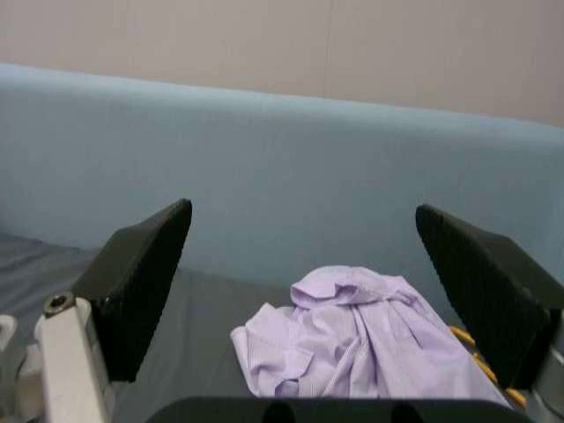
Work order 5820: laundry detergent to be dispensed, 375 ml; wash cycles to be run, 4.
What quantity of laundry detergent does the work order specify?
375 ml
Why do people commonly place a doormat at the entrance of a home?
A doormat allows people to wipe dirt and moisture from their shoes before they enter.
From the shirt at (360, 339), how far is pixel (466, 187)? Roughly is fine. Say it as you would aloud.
forty-four centimetres
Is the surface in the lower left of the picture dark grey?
Yes, it is.
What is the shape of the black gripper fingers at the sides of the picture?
The gripper fingers are wedge-shaped, narrowing towards their tips.
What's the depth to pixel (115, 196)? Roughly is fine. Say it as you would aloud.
eighty-two centimetres
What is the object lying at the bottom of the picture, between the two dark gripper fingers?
A crumpled lilac shirt
